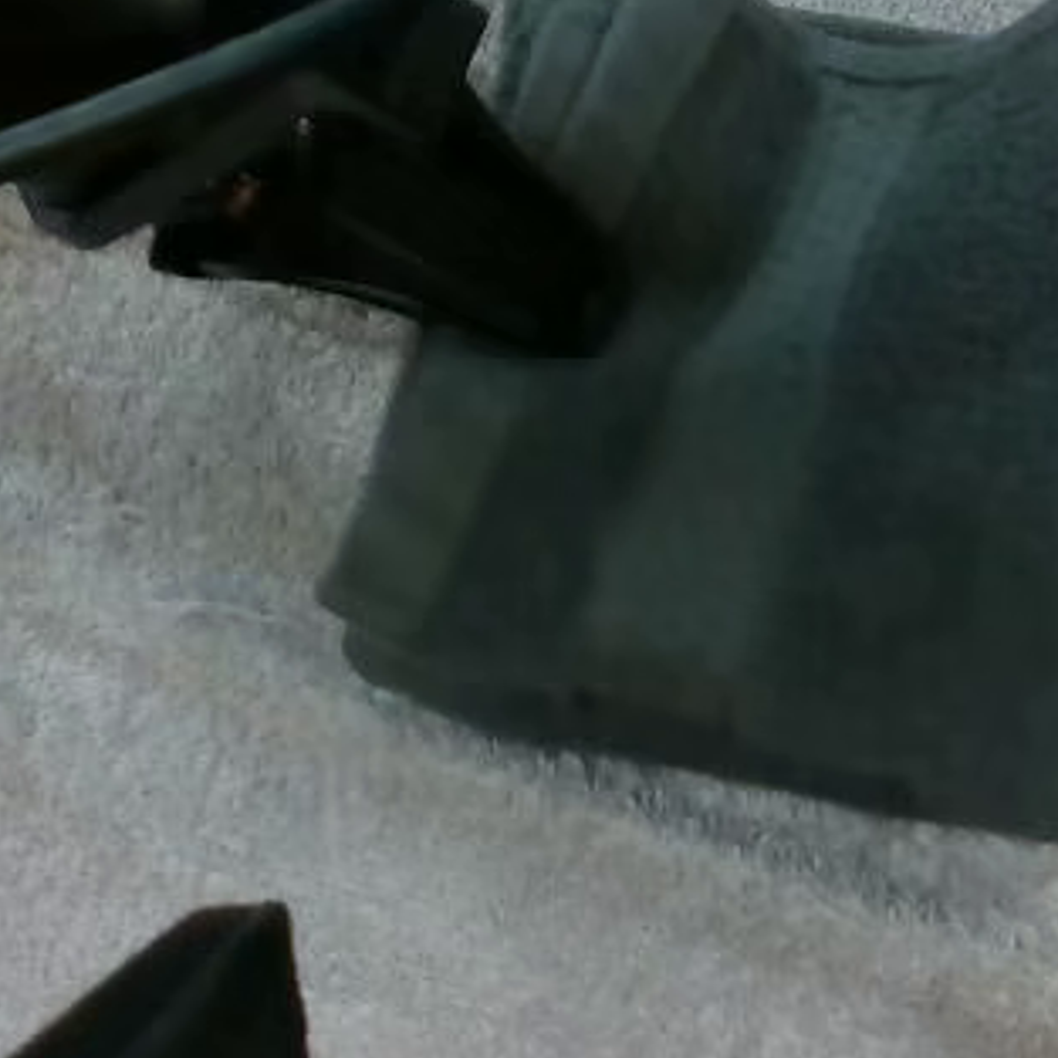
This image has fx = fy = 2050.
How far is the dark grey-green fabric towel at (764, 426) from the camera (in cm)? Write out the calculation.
Actual size ≈ 14.9 cm
Endpoints: (709, 769), (831, 18)
Size in the image = √((831 − 709)² + (769 − 18)²) = 761 px
Depth = focal length × actual size / size in the image = 2050 × 14.9 / 761 = 40.1 cm
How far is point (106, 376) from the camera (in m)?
0.405
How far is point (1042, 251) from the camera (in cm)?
37.4
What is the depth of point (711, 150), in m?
0.378
